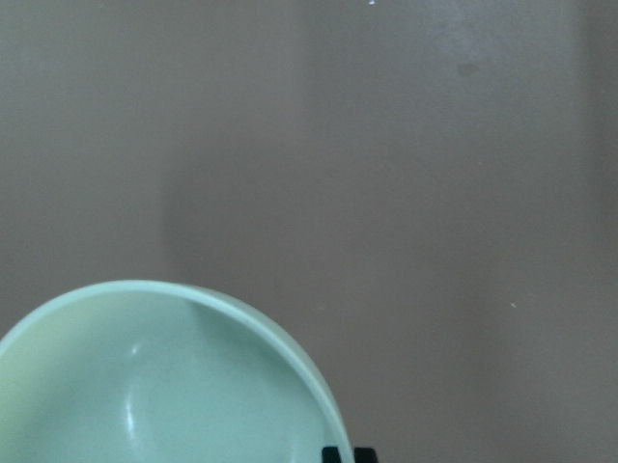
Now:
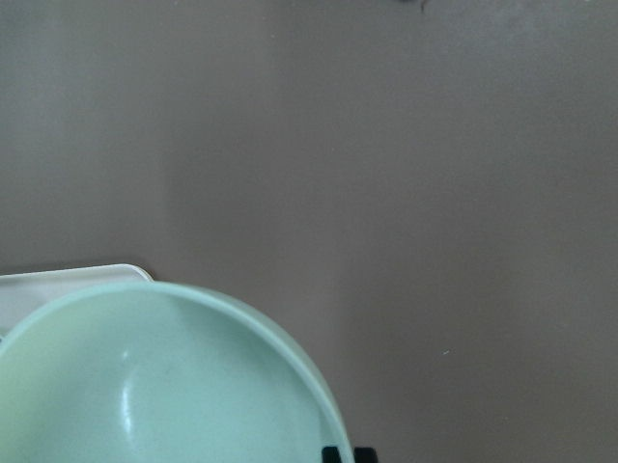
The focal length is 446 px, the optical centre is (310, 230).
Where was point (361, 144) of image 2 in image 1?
[179, 128]
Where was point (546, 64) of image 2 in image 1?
[342, 67]
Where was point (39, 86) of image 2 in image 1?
out of view
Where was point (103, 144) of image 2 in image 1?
out of view
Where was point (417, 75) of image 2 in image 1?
[233, 67]
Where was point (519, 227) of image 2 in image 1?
[307, 219]
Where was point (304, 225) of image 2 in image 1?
[123, 203]
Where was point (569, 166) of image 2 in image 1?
[352, 165]
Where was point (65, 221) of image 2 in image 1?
out of view
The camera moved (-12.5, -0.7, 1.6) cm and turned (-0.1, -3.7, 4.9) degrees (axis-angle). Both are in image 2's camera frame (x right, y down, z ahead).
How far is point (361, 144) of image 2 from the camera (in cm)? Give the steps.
Same point in image 1: (179, 128)
Lens distortion: small
With the camera's turn undone = (179, 128) rotated by (0.1, 3.7, -4.9) degrees = (202, 139)
Parallax in x = 202 - 361 = -159 px
Pixels from centre = 202 - 310 = -108 px
Depth = (focal length · move right - pixels from centre · move ahead) / parallax = (446 · (-12.5) - (-108) · 1.6) / (-159) = (-5575 - (-172.8)) / (-159) = -5402.2 / (-159) = 34.0 cm
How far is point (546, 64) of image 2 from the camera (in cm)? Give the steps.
Same point in image 1: (342, 67)
Lens distortion: small
With the camera's turn undone = (342, 67) rotated by (0.1, 3.7, -4.9) degrees = (357, 62)
Parallax in x = 357 - 546 = -189 px
Pixels from centre = 357 - 310 = 47 px
Depth = (focal length · move right - pixels from centre · move ahead) / parallax = (446 · (-12.5) - 47 · 1.6) / (-189) = (-5575 - 75.2) / (-189) = -5650.2 / (-189) = 29.9 cm
